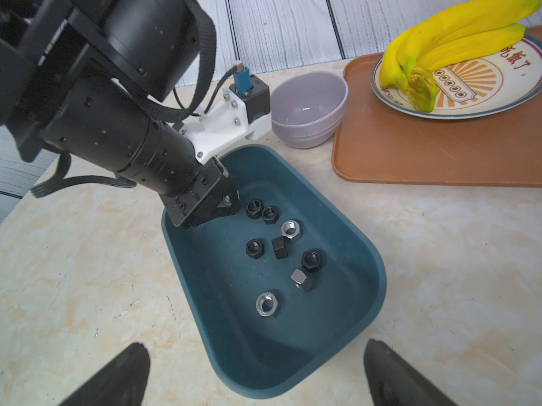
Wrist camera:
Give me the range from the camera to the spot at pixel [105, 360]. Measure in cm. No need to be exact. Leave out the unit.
26
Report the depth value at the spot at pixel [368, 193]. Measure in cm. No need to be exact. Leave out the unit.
30
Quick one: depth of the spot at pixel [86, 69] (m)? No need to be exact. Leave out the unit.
0.12
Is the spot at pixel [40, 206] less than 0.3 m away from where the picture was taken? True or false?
False
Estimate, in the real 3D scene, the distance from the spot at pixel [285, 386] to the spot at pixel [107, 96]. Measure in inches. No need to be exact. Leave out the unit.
8
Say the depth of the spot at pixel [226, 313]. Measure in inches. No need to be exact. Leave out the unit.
10
